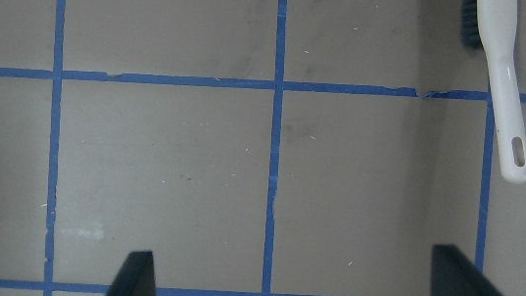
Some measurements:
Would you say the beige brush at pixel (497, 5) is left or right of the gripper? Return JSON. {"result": "right"}
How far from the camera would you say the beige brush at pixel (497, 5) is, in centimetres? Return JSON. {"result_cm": 44.8}
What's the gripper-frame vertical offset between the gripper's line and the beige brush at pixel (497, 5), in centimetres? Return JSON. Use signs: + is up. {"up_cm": 11.5}
